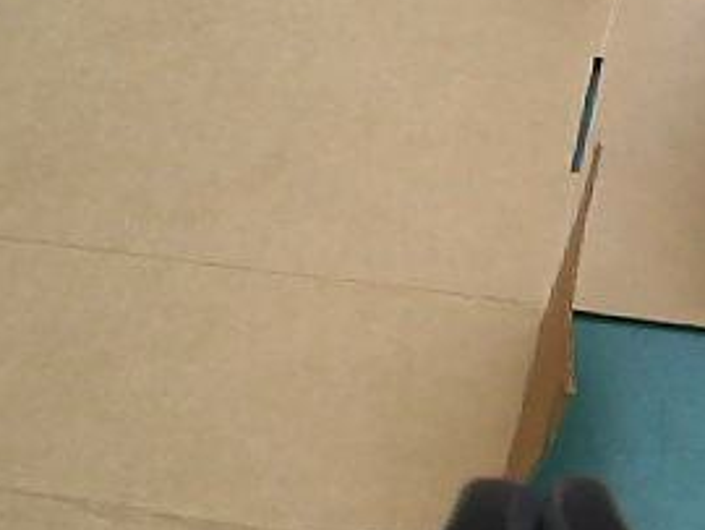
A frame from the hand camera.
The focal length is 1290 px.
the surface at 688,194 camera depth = 46.8 centimeters.
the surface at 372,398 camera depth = 44.1 centimeters.
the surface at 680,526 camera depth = 39.6 centimeters.
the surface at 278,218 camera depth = 49.2 centimeters.
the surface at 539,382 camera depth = 41.9 centimeters.
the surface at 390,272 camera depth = 47.0 centimeters.
